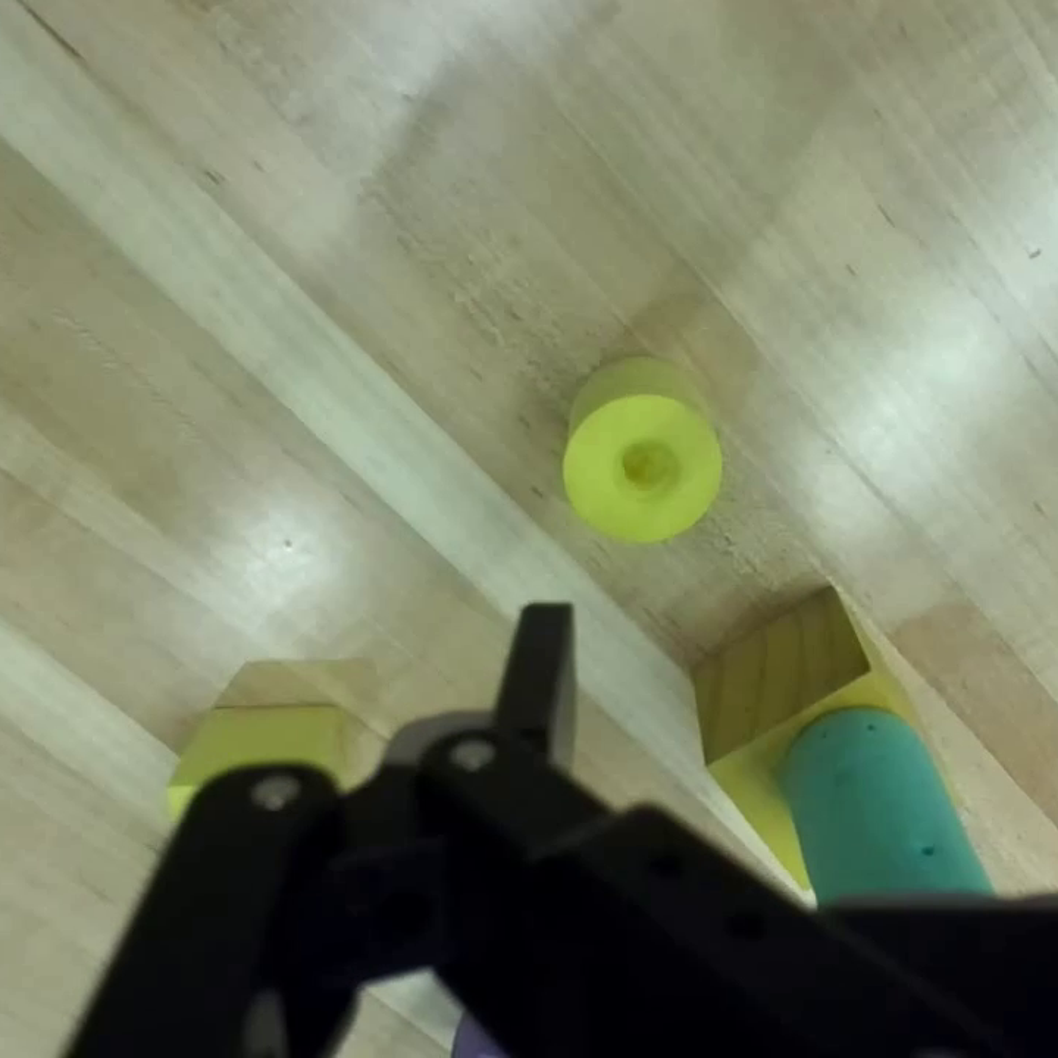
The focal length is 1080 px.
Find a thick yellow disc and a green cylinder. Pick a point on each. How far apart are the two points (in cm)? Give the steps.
Thick yellow disc: pixel (641, 507), depth ~ 25.8 cm
Green cylinder: pixel (882, 808), depth ~ 23.8 cm
Offset across the image ~ 8.6 cm
Depth offset = 25.8 - 23.8 = 2.0 cm
Distance = sqrt(offset across the image**2 + depth offset**2) = sqrt(8.6**2 + 2.0**2) = 8.8 cm
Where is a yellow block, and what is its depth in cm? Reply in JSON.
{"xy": [782, 669], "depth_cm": 29.0}
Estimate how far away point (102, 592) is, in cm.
30.1
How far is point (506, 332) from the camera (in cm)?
27.9
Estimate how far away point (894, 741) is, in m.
0.260
